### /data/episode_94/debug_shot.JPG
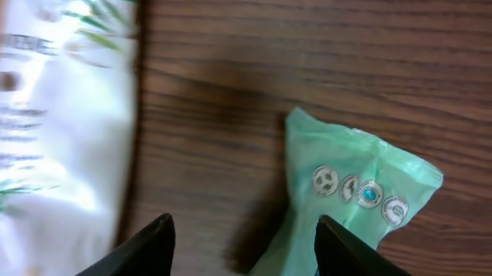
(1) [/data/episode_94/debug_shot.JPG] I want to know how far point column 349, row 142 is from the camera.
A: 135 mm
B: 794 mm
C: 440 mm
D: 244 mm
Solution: A: 135 mm
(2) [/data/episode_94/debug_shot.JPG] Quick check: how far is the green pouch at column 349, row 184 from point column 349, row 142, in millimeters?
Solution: 22 mm.
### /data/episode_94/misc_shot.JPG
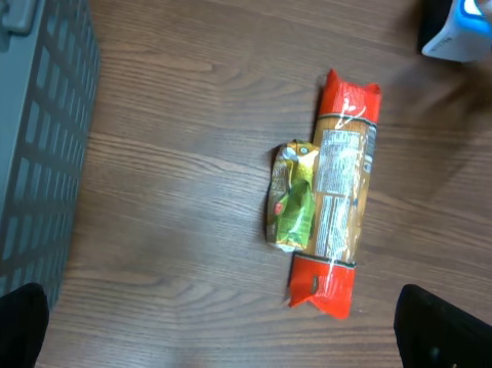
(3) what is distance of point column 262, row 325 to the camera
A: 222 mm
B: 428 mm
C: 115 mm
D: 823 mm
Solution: B: 428 mm
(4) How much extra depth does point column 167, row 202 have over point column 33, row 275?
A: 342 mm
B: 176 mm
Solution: B: 176 mm
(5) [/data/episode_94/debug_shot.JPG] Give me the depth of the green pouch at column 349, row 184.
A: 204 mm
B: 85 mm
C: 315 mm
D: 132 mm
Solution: D: 132 mm
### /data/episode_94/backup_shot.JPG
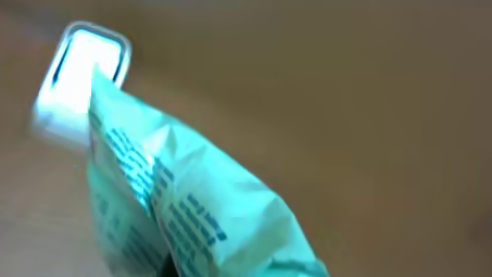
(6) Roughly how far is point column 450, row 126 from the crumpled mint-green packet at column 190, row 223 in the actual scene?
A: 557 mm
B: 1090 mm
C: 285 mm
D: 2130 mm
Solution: A: 557 mm
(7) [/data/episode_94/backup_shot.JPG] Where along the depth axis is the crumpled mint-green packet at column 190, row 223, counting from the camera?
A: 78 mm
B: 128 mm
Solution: A: 78 mm
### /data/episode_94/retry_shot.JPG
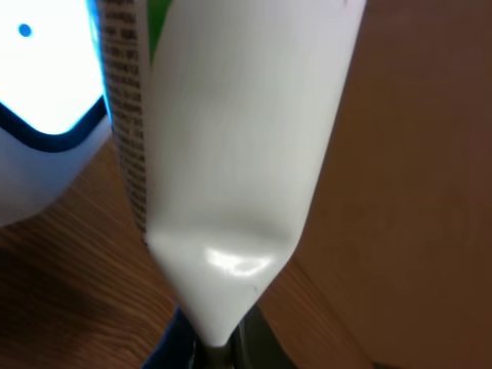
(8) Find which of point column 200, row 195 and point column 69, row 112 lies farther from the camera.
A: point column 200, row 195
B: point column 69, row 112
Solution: B: point column 69, row 112
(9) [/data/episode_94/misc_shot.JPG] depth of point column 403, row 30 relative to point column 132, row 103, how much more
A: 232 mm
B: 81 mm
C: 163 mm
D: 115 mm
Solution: B: 81 mm
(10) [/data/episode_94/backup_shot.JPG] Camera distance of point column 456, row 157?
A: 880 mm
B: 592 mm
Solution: B: 592 mm
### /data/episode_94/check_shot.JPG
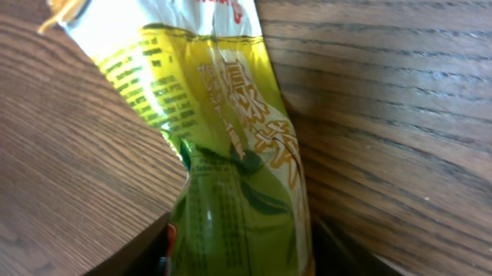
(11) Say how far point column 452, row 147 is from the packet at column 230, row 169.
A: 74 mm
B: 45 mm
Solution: A: 74 mm
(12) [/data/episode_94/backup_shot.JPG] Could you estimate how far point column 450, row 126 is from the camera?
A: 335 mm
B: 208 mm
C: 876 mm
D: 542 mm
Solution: D: 542 mm
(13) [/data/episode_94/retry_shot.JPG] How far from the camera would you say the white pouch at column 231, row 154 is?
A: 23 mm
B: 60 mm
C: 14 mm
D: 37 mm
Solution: B: 60 mm
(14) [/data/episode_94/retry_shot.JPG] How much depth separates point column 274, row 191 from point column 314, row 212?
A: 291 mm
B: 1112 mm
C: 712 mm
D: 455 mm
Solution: A: 291 mm
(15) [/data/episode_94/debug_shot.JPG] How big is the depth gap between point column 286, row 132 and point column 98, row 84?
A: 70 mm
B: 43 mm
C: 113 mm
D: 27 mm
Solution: D: 27 mm
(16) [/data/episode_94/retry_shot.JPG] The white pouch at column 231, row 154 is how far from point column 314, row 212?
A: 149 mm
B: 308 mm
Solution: B: 308 mm
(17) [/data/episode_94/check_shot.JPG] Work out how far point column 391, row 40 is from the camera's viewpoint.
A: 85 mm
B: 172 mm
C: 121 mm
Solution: A: 85 mm
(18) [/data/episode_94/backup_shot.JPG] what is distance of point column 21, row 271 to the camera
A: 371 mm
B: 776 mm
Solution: A: 371 mm
